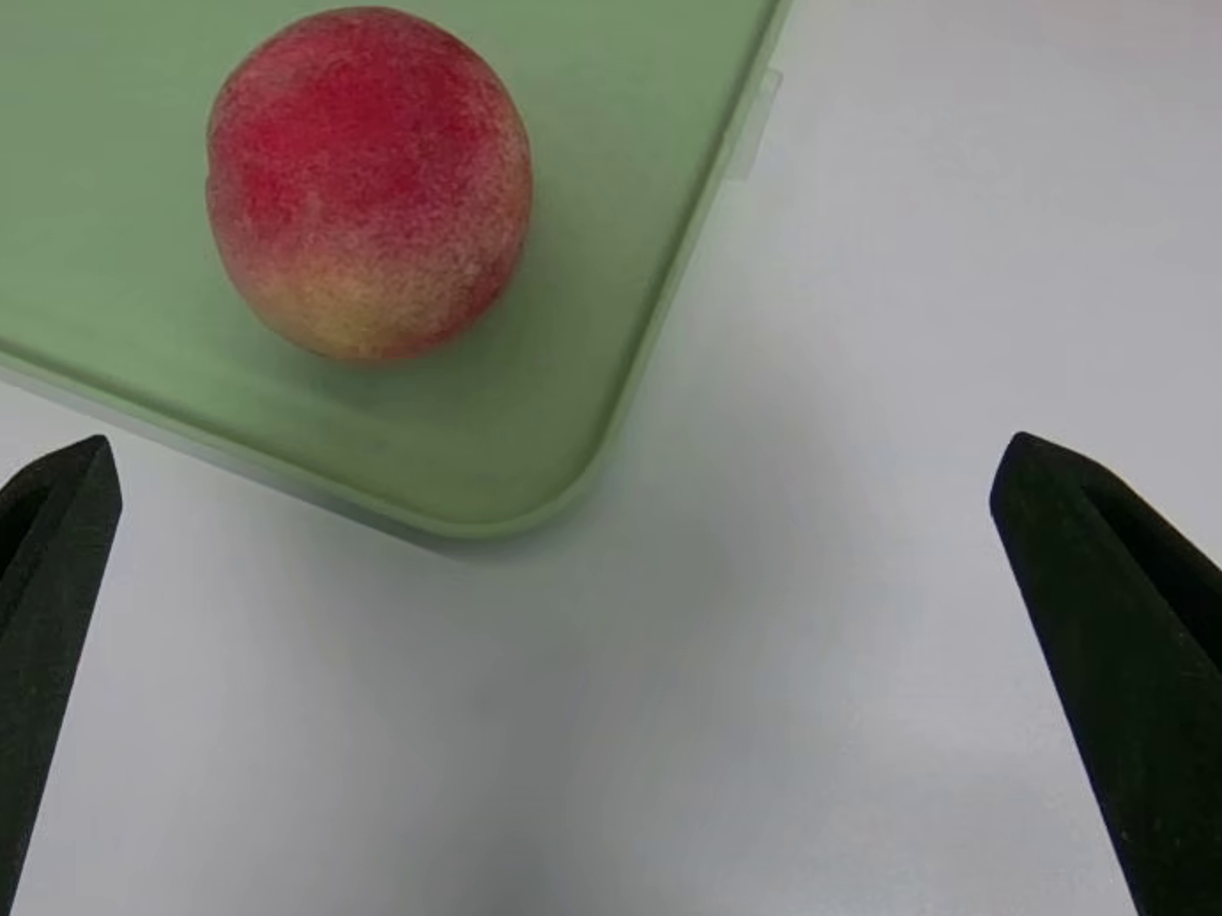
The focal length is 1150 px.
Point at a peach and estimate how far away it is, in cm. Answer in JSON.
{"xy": [368, 145], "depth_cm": 22.3}
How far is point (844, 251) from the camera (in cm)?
27.4
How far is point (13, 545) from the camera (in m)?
0.101
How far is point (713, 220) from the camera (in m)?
0.282
